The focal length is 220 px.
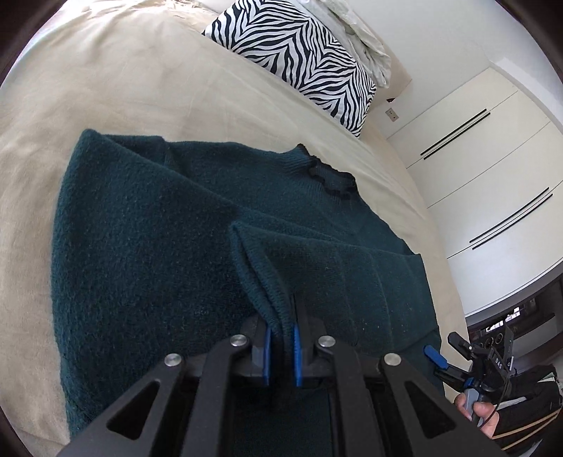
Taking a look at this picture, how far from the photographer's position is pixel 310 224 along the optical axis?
7.63 inches

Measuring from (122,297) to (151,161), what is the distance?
0.258 ft

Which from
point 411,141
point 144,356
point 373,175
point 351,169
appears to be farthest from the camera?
point 411,141

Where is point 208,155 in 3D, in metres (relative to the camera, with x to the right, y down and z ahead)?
(-0.054, -0.065, 0.146)

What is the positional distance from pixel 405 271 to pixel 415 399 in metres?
0.269

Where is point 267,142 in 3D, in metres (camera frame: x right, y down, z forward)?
(-0.015, -0.110, 0.219)

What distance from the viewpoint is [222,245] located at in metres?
0.122

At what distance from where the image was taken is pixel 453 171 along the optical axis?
4.667 feet

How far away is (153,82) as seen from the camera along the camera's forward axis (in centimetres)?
14.6

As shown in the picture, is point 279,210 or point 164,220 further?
point 279,210

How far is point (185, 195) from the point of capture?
11.3cm

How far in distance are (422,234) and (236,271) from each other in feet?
2.096

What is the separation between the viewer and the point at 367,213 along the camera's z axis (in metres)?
0.296

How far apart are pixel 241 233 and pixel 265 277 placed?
0.033 meters

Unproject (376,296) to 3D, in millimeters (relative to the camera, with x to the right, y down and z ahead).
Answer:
(93, 53, 193)

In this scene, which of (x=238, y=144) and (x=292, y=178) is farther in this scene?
(x=292, y=178)

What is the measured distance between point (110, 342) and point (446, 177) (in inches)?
87.80

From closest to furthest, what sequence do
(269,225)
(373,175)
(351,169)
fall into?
(269,225) → (351,169) → (373,175)

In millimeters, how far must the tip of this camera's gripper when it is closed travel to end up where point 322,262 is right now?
47

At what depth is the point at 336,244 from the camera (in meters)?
0.189

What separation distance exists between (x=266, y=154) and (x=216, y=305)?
0.483 ft

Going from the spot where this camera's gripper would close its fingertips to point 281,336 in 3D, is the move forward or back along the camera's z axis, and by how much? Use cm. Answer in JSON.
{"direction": "back", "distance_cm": 3.8}

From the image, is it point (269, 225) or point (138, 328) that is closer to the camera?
point (138, 328)

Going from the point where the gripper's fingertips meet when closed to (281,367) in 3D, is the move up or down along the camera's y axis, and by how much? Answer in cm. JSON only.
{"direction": "down", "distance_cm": 2.4}

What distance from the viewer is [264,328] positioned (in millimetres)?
88

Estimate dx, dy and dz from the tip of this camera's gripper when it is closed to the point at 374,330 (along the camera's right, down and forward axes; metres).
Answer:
(0.086, 0.046, 0.043)

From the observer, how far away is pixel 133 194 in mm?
91
